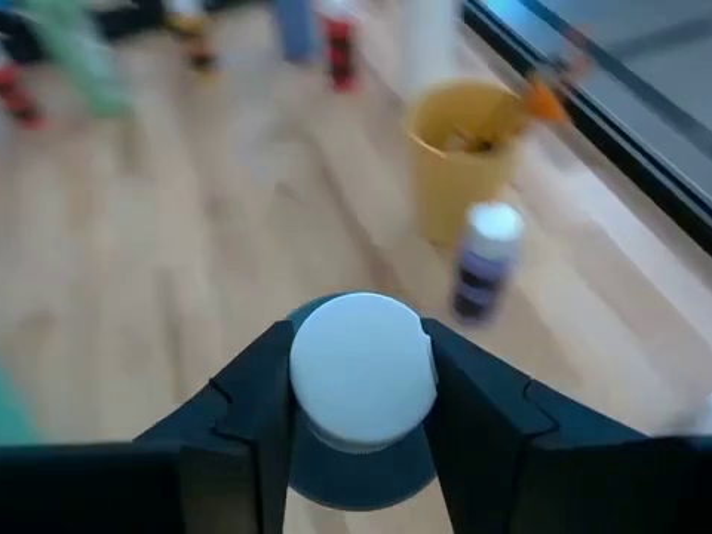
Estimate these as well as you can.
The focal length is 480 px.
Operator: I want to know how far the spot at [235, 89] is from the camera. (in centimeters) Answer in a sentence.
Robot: The estimated depth of the spot at [235, 89] from the camera is 54.3 centimeters.
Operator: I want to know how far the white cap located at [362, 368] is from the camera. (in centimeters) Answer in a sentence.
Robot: The estimated depth of the white cap located at [362, 368] from the camera is 8.5 centimeters.
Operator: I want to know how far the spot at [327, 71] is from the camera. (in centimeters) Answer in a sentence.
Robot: The estimated depth of the spot at [327, 71] from the camera is 54.9 centimeters.
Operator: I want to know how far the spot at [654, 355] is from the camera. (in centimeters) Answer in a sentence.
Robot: The estimated depth of the spot at [654, 355] from the camera is 33.3 centimeters.
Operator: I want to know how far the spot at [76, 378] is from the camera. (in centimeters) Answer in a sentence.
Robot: The estimated depth of the spot at [76, 378] from the camera is 34.3 centimeters.
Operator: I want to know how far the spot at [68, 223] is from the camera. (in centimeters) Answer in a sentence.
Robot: The estimated depth of the spot at [68, 223] from the camera is 43.6 centimeters.
